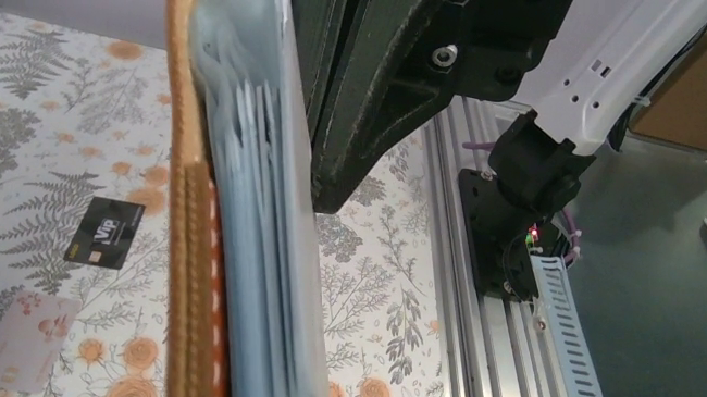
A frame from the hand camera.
Across, is the black card at (x=101, y=244) bigger than 10 cm?
A) Yes B) No
B) No

depth from camera for the pale pink card at (x=14, y=363)
A) 22.4 cm B) 36.6 cm
B) 36.6 cm

Estimate the distance between the camera and the black card at (x=101, y=244).
A) 72.0 cm B) 45.0 cm
B) 45.0 cm

